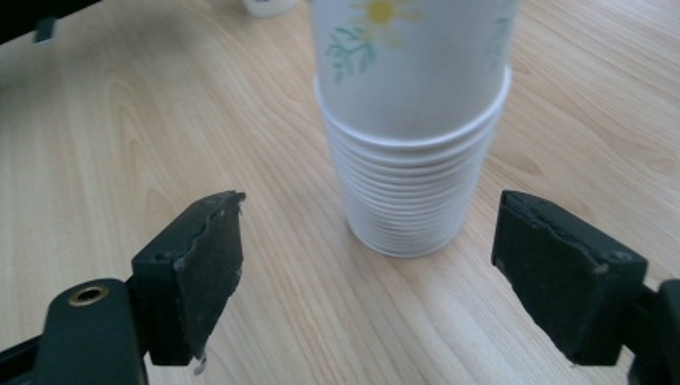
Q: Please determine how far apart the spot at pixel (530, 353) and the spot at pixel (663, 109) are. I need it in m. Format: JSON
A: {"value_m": 0.189}
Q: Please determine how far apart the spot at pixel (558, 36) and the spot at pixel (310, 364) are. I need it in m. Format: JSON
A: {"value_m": 0.303}
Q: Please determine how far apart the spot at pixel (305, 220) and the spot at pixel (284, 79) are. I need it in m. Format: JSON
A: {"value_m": 0.139}
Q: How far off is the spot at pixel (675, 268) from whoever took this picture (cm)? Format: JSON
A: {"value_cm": 17.8}
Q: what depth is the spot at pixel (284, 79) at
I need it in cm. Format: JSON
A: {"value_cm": 29.8}
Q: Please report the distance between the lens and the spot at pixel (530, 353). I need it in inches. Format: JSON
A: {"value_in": 6.6}
